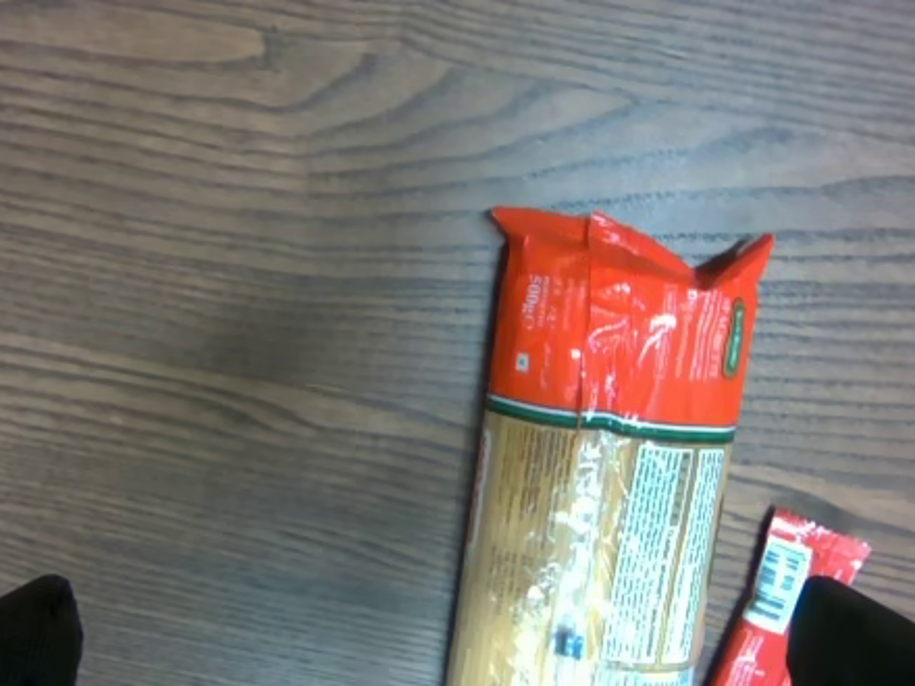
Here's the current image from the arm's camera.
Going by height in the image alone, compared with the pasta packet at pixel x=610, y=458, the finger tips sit lower.
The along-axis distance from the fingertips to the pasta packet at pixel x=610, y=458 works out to 10.7 centimeters.
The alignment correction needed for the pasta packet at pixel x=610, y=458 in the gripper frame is 5.8 centimeters right and 4.3 centimeters down.
